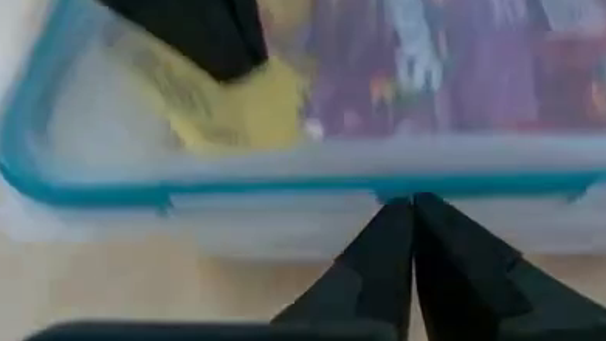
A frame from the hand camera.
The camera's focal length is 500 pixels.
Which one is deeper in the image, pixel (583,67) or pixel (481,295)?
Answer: Pixel (583,67)
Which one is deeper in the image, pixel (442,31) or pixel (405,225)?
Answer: Pixel (442,31)
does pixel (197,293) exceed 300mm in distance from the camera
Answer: No
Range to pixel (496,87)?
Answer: 194mm
